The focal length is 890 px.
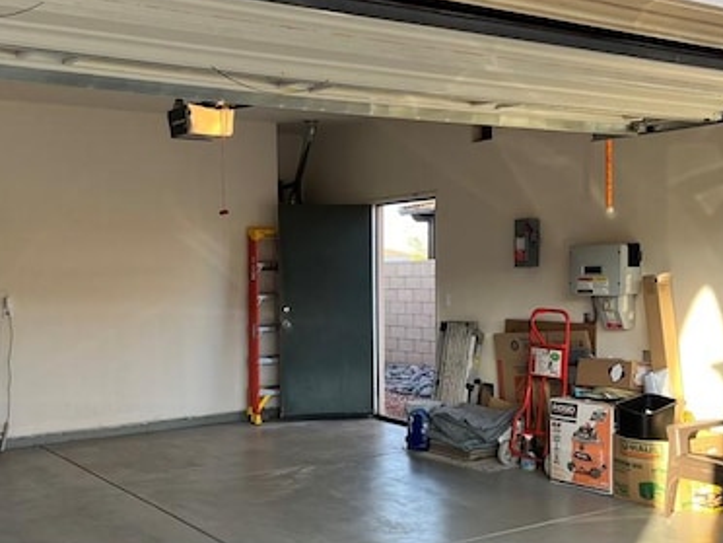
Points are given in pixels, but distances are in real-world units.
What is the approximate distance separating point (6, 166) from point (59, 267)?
3.09ft

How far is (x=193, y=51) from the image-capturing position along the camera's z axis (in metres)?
3.29

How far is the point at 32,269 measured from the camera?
7.46m

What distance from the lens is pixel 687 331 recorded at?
19.6ft

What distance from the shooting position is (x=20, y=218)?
24.3ft

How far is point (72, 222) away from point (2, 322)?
105 centimetres

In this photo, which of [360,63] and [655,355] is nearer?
[360,63]

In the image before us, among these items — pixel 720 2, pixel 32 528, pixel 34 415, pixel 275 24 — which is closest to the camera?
pixel 720 2

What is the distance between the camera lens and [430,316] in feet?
35.0

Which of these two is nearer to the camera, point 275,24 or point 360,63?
point 275,24

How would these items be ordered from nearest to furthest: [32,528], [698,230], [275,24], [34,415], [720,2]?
[720,2] < [275,24] < [32,528] < [698,230] < [34,415]

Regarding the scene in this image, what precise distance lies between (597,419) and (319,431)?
2952mm

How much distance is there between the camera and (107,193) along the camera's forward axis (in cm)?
786

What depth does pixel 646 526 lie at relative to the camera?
16.7 feet

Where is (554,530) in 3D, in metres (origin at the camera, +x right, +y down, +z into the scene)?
(1.09, 1.46, 5.03)

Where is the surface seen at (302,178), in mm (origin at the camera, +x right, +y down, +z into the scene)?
(-628, -966, 9418)

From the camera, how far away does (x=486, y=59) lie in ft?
12.1

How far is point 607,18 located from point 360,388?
6.62m

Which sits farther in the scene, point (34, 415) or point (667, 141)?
point (34, 415)

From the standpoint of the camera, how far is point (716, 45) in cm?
290

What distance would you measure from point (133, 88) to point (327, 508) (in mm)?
2973

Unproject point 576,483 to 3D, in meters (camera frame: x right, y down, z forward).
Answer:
(1.43, 1.42, 6.01)

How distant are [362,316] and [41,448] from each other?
3300 millimetres
